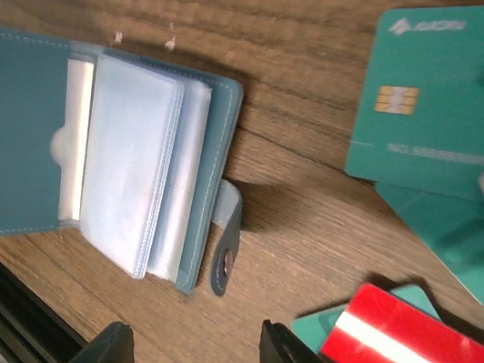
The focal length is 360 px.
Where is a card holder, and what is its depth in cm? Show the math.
Position in the image: (56, 133)
Edge pixels: (57, 227), (97, 45)
Apparent size = √((97 - 57)² + (227 - 45)²) = 186 px
Actual size ≈ 10.3 cm
Distance from the camera = focal length · actual size / apparent size = 360 · 10.3 / 186 = 19.9 cm
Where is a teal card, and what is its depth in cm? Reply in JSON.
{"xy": [418, 133], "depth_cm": 11.4}
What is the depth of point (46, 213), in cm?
20.1
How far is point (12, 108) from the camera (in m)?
0.16
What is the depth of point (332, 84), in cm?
12.7
